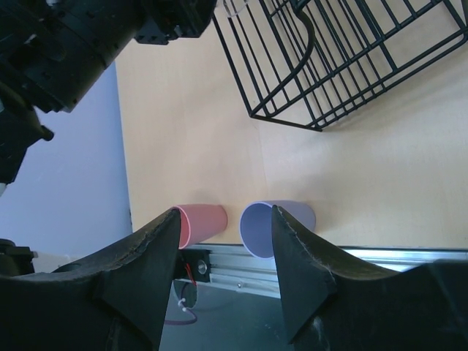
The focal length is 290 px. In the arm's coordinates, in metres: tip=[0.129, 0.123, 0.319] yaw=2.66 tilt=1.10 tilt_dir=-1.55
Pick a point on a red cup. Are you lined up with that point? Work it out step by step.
Red cup: at (203, 221)
Spot straight below the gripper: (396, 193)
Error right in the picture ~ -0.291 m
Error up in the picture ~ -0.050 m
Picture right, in the arm's axes = (cos(yaw), sin(yaw)) = (cos(2.66), sin(2.66)) = (-0.886, 0.463)
Picture up, in the arm's axes = (-sin(yaw), cos(yaw)) = (-0.463, -0.886)
Move = error right * picture right + error up * picture up = -0.291 * (-0.886, 0.463) + (-0.050) * (-0.463, -0.886) = (0.281, -0.090) m
New position = tip + move = (0.129, 0.123) + (0.281, -0.090) = (0.410, 0.033) m
Length of the move = sqrt(0.281**2 + (-0.090)**2) = 0.295 m
Lined up (within 0.02 m)? 0.295 >= 0.02, so no
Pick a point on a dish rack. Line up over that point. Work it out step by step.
Dish rack: at (325, 56)
Spot straight below the gripper: (396, 193)
Error right in the picture ~ -0.086 m
Error up in the picture ~ 0.200 m
Picture right, in the arm's axes = (cos(yaw), sin(yaw)) = (cos(2.66), sin(2.66)) = (-0.886, 0.463)
Picture up, in the arm's axes = (-sin(yaw), cos(yaw)) = (-0.463, -0.886)
Move = error right * picture right + error up * picture up = -0.086 * (-0.886, 0.463) + 0.200 * (-0.463, -0.886) = (-0.016, -0.217) m
New position = tip + move = (0.129, 0.123) + (-0.016, -0.217) = (0.113, -0.094) m
Length of the move = sqrt((-0.016)**2 + (-0.217)**2) = 0.218 m
Lined up already (within 0.02 m)? 0.218 >= 0.02, so no
